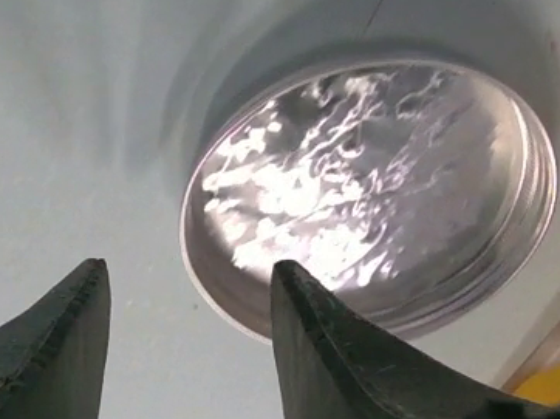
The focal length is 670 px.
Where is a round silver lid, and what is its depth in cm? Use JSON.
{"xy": [375, 177], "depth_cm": 16.1}
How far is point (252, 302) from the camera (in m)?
0.18
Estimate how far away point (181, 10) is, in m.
0.14
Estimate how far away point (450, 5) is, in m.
0.14
